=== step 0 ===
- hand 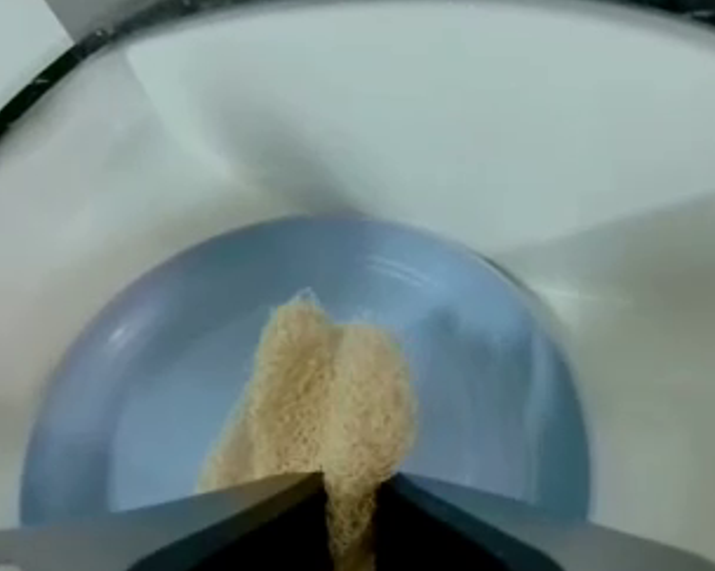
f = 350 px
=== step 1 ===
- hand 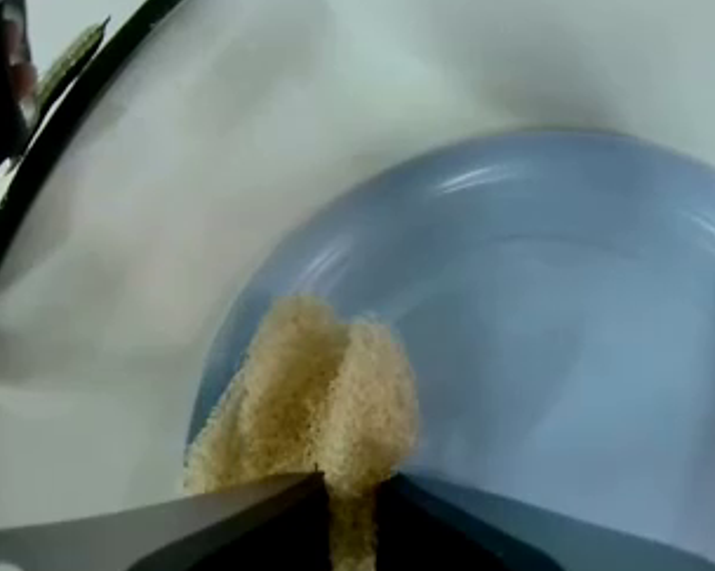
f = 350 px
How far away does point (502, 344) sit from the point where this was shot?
5.6 inches

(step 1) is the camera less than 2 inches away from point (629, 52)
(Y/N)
N

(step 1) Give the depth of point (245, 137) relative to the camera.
7.5 inches

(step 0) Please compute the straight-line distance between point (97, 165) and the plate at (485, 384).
11.2 inches

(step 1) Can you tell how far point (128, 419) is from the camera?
6.3 inches

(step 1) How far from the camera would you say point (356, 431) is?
3.8 inches

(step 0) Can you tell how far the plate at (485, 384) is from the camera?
6.2 inches

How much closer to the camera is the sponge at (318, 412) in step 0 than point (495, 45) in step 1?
1.8 inches

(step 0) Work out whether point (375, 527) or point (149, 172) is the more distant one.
point (149, 172)

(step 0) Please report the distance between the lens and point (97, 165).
8.4 inches

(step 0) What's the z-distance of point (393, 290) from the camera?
7.7 inches

